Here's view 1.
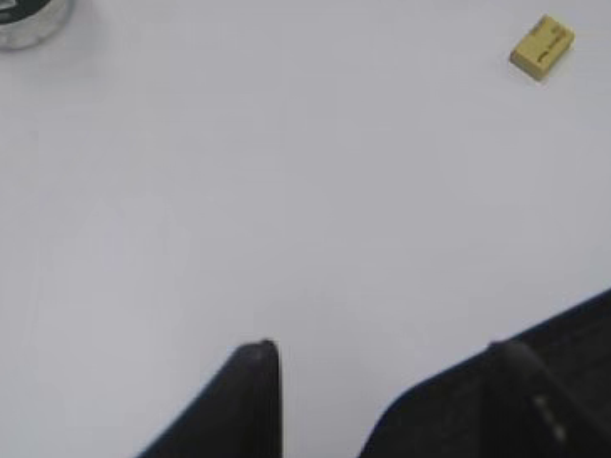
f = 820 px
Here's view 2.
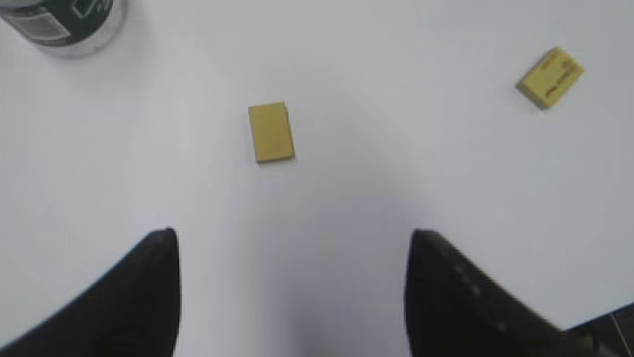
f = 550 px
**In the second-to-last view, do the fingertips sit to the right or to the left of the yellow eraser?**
left

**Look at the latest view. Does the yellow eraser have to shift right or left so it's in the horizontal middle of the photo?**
left

